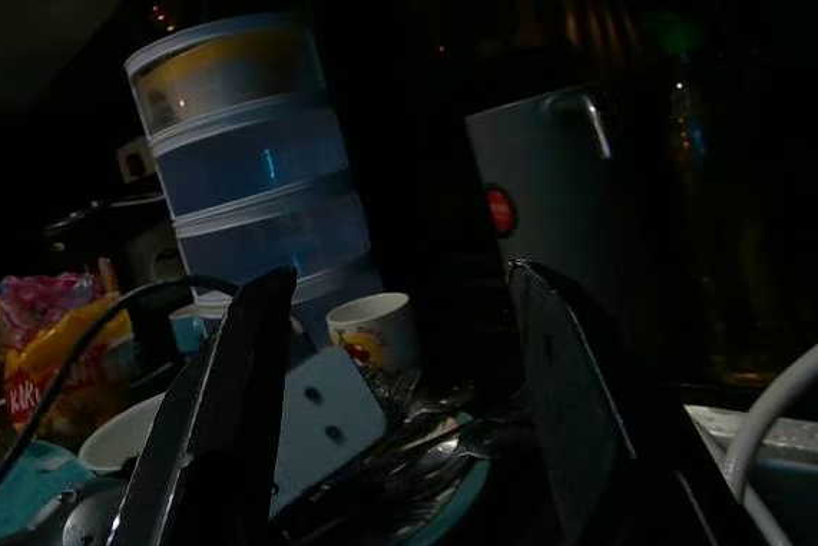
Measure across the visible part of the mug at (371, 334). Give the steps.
Actual size: about 7.7 cm
Edge pixels: (335, 342), (413, 326)
Apparent size = sqrt((413 - 335)^2 + (342 - 326)^2) = 80 px
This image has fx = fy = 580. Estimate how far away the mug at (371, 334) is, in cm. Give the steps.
Depth = focal length * actual size / apparent size = 580 * 7.7 / 80 = 55.8 cm
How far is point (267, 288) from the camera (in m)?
0.095
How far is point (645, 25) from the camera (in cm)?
44.4
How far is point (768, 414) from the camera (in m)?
0.284
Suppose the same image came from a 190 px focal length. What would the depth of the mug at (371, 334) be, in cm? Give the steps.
Depth = focal length * actual size / apparent size = 190 * 7.7 / 80 = 18.3 cm
